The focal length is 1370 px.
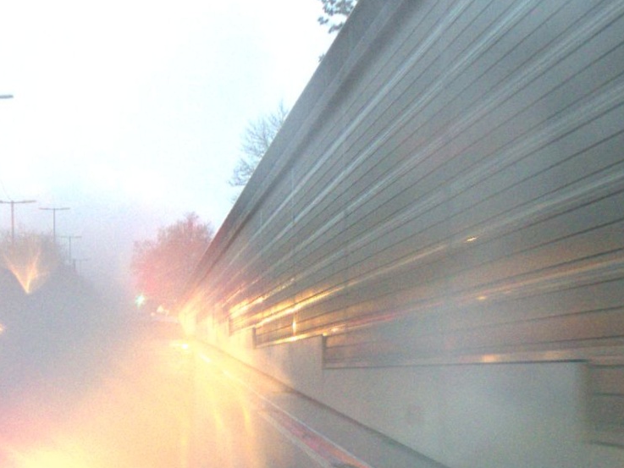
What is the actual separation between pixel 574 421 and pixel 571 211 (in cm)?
137

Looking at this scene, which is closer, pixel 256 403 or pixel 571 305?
pixel 571 305

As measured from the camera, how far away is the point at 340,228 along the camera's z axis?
19.8 metres

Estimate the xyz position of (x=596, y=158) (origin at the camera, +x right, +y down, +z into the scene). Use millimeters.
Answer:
(1804, -453, 9043)

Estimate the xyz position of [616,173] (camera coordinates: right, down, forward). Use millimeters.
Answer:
(1871, -349, 8761)

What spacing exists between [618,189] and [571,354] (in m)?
1.36

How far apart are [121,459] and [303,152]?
6054 millimetres

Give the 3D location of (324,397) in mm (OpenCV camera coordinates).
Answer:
(197, 2398, 21105)

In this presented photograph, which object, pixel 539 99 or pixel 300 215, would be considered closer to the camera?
pixel 539 99

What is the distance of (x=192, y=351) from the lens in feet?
79.8

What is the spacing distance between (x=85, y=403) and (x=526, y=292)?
14425 mm

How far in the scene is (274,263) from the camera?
2863 cm

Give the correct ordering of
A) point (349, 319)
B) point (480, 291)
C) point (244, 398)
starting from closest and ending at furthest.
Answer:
point (480, 291), point (349, 319), point (244, 398)

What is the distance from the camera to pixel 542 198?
33.7 feet

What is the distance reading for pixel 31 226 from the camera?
65513mm

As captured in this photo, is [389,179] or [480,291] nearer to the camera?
[480,291]

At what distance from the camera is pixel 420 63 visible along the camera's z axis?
14373mm

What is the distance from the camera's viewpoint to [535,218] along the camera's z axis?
407 inches

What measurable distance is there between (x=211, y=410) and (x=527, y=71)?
47.5 ft

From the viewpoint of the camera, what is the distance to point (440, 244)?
44.6 ft

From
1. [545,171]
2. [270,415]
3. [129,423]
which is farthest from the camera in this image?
[129,423]

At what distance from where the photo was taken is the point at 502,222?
36.8 feet

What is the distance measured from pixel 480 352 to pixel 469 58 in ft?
8.20
